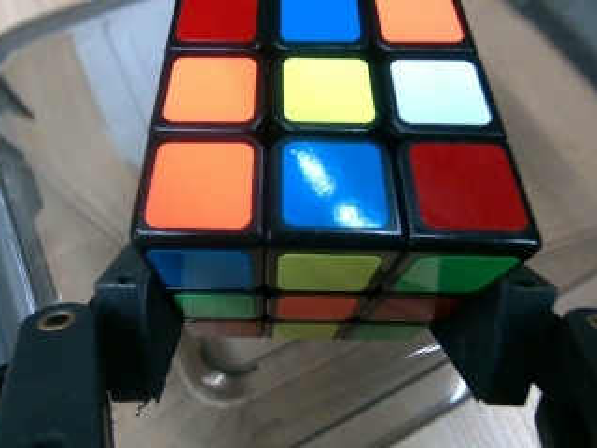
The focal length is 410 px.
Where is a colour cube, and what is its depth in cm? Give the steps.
Pixel: (333, 217)
Edges: (144, 169), (515, 169)
Size in the image = 515 - 144 = 371 px
Real size ≈ 5.9 cm
Distance from the camera = focal length * real size / size in the image = 410 * 5.9 / 371 = 6.5 cm
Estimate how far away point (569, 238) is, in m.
0.25
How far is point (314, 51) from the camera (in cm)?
7.4
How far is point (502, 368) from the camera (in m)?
0.07
